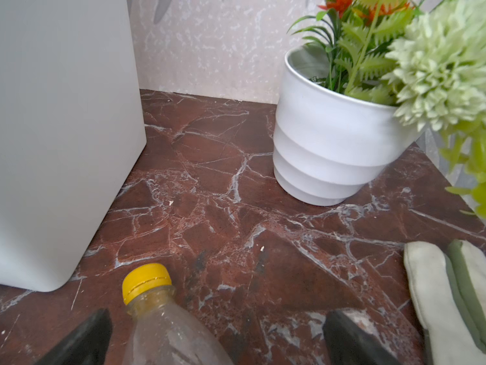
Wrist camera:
**You're trying to reach the potted plant. Move left or right? Use a full sentence.**
To grasp the potted plant, the jaws have to slide right.

**left or right of the gripper, the white work glove? Use a full sentence.**
To grasp the white work glove, the jaws have to slide right.

**How far does the white work glove lie from the point of view of this shot? Use a full sentence.**
Measured from the camera, the white work glove is 14.3 cm away.

**Give the vertical distance between the gripper's pointing direction and the potted plant in the hand-mounted camera view. Use a full sentence.**
On the wrist cam picture, the potted plant is away from where the fingers aim, vertically, by 6.0 cm up.

**How far forward must the end effector still travel before its fingertips draw level with the potted plant? Use a full sentence.**
The potted plant lies ahead of the gripper tips, along the gripper axis, by 9.8 cm.

**Relative to the claw's center line in the wrist camera, how far up or down is the white work glove? Use a full sentence.**
In the gripper's frame, the white work glove sits relative to its pointing line, up or down, at 6.9 cm down.

